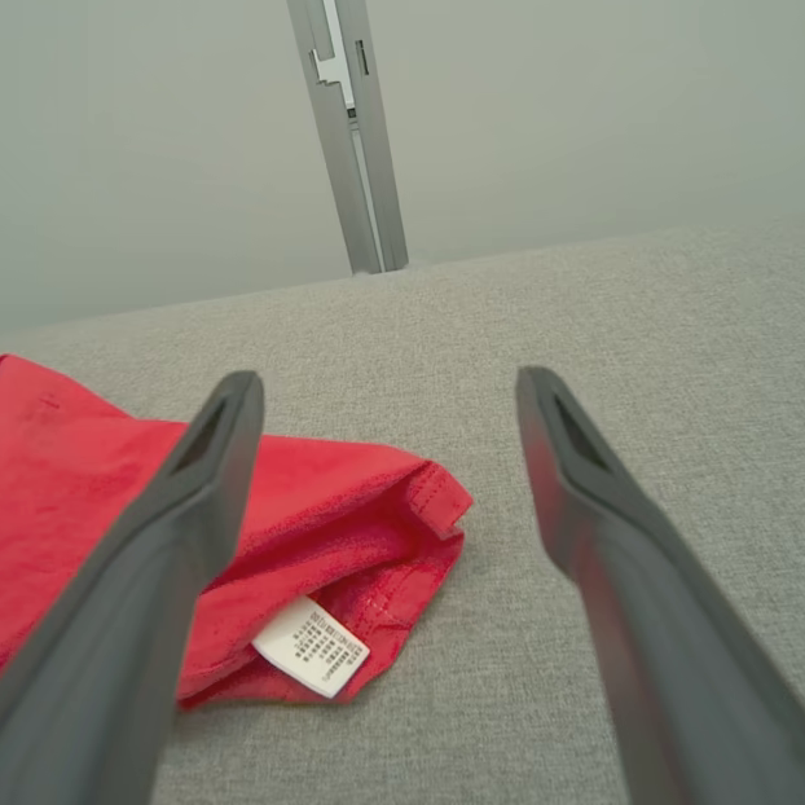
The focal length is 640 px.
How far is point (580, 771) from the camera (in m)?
0.176
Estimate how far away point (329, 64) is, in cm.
69.0
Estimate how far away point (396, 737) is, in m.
0.192
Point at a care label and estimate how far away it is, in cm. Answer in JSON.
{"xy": [307, 645], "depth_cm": 20.6}
